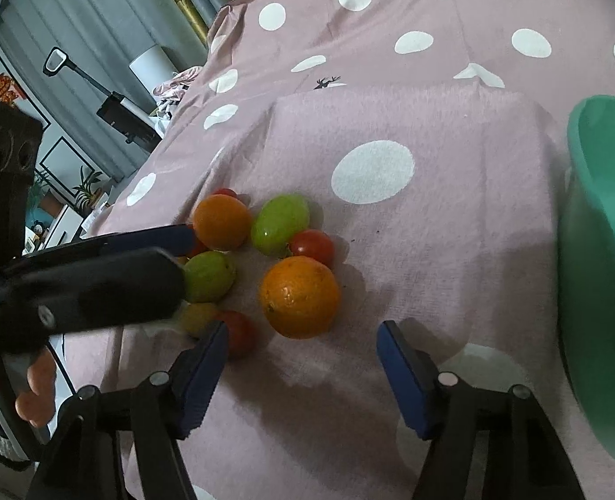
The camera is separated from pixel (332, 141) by 10 inches.
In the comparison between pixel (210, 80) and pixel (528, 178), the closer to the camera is pixel (528, 178).
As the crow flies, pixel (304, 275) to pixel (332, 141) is 6 inches.
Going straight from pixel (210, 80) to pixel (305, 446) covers 26 inches.
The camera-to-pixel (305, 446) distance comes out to 4 inches.
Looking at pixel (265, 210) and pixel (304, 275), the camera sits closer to pixel (304, 275).
